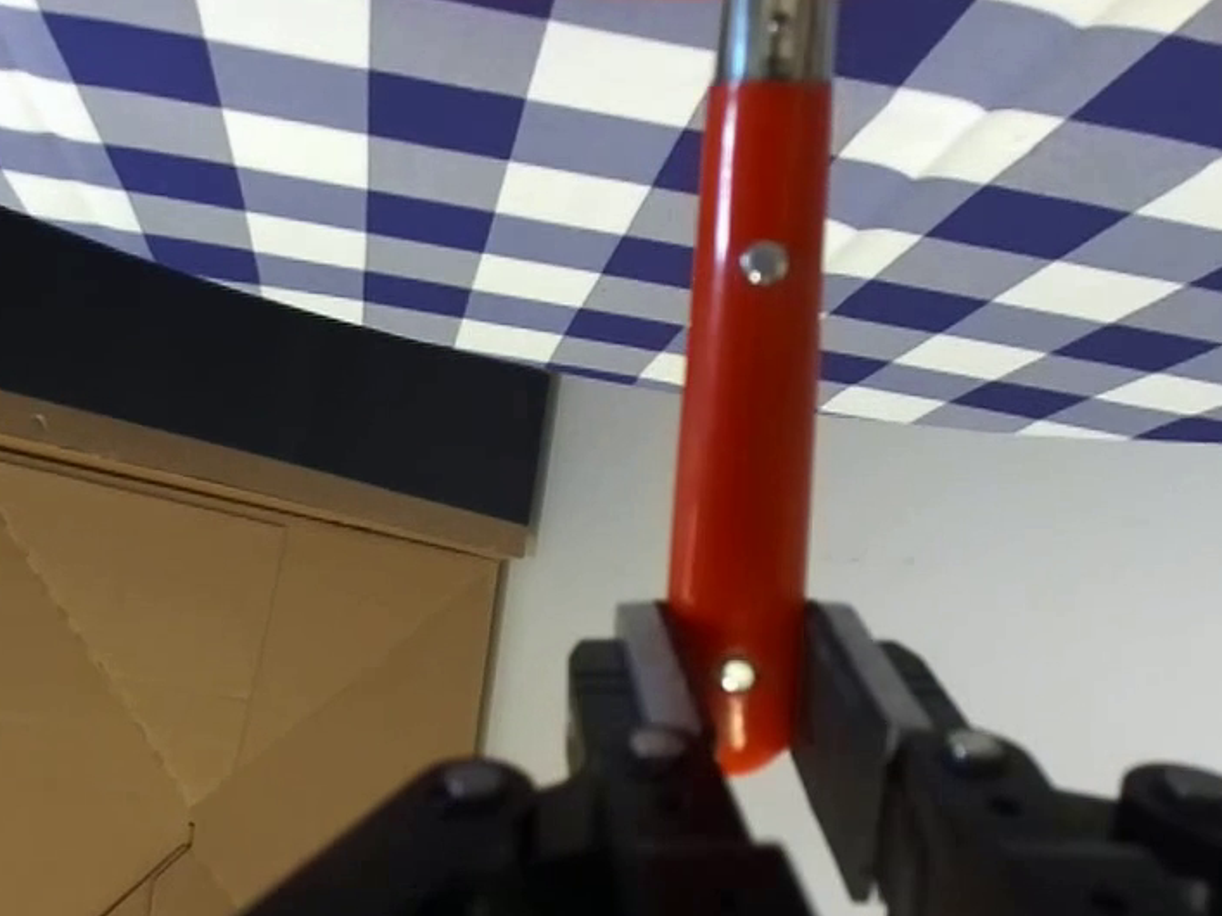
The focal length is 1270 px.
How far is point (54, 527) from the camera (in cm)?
100.2
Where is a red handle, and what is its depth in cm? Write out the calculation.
Pixel: (764, 165)
Opposite edges: (683, 421), (812, 429)
Apparent size = √((812 - 683)² + (429 - 421)²) = 129 px
True size ≈ 1.5 cm
Depth = focal length · true size / apparent size = 1270 · 1.5 / 129 = 14.8 cm
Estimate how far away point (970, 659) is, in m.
0.797
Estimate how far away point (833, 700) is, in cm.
14.6
